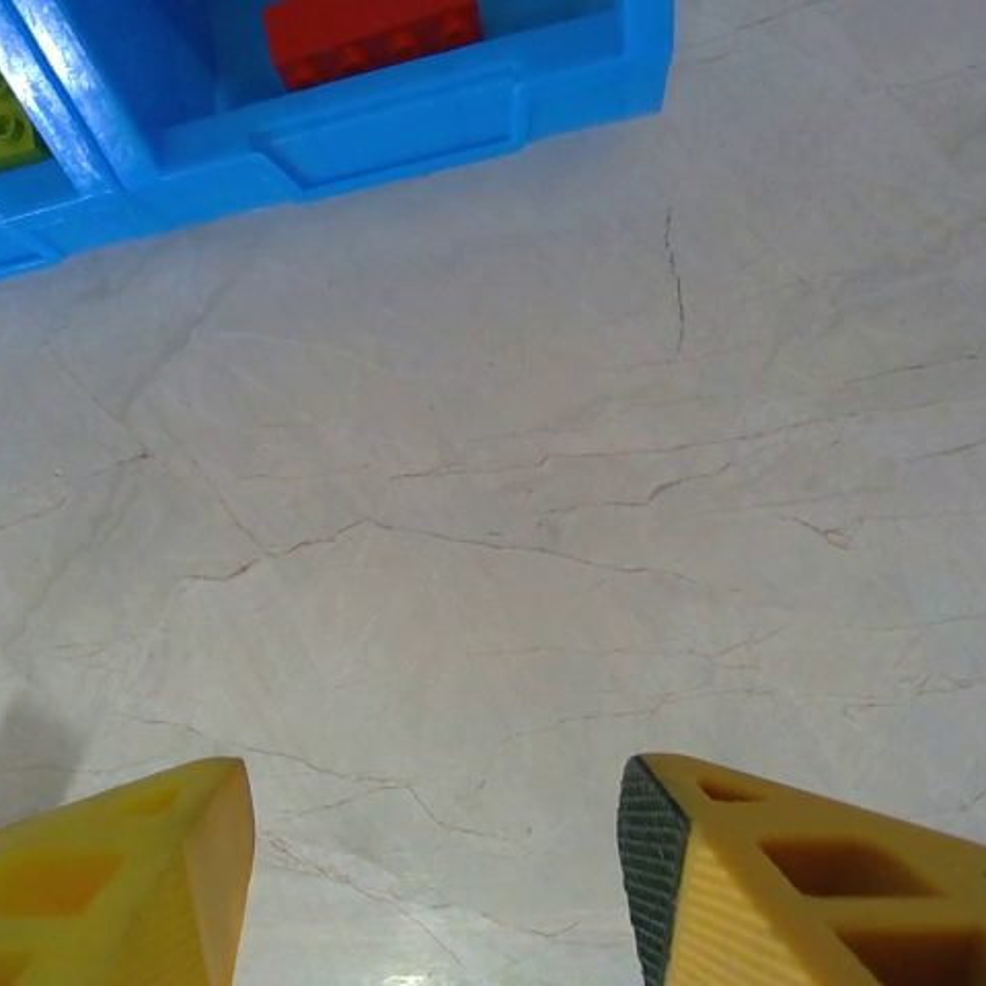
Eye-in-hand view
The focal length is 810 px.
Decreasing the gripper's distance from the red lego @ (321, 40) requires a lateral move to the left.
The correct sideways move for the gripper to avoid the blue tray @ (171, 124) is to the right.
